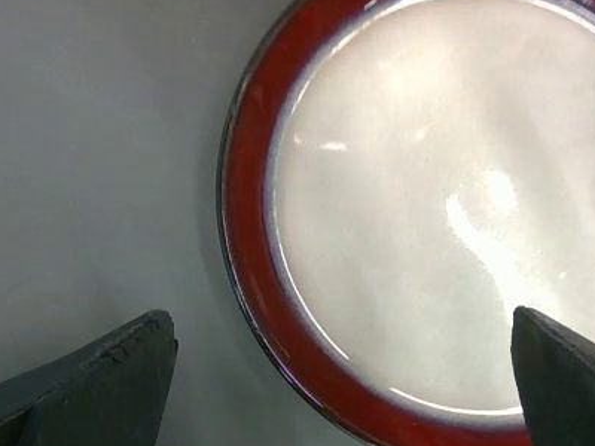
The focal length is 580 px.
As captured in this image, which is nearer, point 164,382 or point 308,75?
point 164,382

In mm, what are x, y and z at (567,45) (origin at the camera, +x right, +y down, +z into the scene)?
(106, -70, 224)

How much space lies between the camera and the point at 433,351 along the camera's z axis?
0.685ft

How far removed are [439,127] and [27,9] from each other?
6.44 inches

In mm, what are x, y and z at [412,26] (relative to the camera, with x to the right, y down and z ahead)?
(45, -76, 224)

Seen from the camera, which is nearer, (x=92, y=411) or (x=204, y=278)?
(x=92, y=411)

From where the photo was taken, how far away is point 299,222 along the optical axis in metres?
0.21

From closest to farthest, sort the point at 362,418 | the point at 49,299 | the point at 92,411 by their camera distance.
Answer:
the point at 92,411 → the point at 362,418 → the point at 49,299

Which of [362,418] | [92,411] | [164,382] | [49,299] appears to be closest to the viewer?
[92,411]

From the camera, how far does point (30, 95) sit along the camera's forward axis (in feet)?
0.74

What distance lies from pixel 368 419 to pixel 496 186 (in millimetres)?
99

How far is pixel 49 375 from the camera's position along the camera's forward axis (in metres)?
0.10

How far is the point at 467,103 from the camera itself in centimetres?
22.1

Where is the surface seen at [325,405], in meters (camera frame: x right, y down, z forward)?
(0.010, 0.062, 0.196)

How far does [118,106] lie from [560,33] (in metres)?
0.17

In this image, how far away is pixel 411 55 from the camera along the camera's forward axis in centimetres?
22.3

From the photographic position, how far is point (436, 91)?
0.22 meters

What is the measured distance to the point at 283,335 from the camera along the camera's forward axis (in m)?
0.20

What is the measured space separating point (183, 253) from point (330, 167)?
0.209 feet

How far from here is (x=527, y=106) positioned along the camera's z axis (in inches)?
8.70

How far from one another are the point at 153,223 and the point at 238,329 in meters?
0.05

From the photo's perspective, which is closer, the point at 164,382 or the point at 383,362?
the point at 164,382

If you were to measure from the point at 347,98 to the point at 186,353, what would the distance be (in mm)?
112
